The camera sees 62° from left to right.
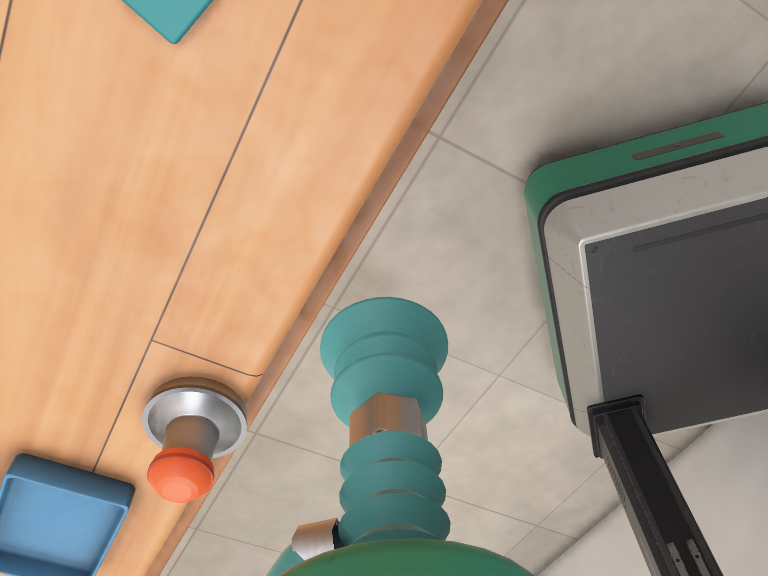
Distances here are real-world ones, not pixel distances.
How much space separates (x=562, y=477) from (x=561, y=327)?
0.699 m

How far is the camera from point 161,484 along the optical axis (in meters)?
0.399

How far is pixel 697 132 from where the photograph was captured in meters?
1.040

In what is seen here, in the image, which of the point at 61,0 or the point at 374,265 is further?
the point at 374,265

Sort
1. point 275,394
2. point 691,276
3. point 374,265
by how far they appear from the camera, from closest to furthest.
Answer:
point 691,276, point 374,265, point 275,394

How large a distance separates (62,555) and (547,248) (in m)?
0.792

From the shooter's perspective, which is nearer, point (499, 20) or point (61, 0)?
point (61, 0)

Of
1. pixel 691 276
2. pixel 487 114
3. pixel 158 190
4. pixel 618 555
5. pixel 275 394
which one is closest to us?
pixel 158 190

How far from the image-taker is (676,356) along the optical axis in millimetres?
1105

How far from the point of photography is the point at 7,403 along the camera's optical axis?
17.59 inches

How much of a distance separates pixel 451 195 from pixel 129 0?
3.040 feet

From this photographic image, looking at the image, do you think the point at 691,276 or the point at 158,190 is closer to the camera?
the point at 158,190

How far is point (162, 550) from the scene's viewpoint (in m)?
0.603

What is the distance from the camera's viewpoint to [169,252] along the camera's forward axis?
38.2cm

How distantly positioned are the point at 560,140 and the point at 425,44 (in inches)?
34.63

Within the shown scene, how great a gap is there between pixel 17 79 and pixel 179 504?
34.3 cm

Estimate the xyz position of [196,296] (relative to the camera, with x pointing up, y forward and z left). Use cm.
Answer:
(-0.5, 40.1, 11.8)

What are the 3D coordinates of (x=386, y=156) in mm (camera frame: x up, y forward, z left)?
(73, 356, -1)

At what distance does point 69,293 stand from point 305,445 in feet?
4.022

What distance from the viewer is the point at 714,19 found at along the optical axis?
103.0 centimetres

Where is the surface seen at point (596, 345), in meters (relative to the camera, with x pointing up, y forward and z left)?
(-0.098, 1.085, -0.361)

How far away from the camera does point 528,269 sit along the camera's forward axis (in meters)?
1.292

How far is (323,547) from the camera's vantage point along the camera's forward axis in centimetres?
8.9
